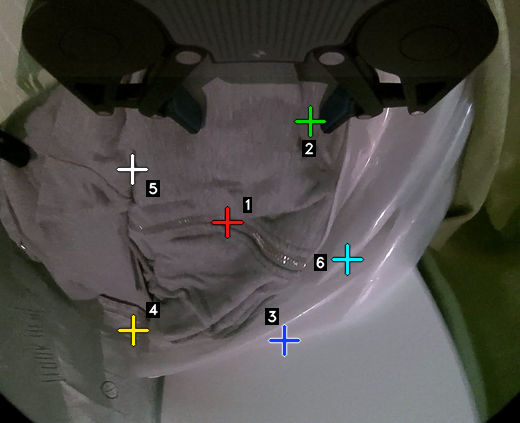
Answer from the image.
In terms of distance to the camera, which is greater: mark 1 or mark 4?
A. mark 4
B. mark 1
A.
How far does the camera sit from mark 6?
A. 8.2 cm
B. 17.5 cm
B.
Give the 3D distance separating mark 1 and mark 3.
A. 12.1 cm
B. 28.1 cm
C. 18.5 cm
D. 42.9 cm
A.
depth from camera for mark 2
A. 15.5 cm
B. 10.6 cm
A.
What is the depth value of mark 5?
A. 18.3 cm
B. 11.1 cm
A.
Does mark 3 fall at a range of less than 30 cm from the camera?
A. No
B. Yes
B.
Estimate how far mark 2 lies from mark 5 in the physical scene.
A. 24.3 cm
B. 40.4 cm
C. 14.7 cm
C.
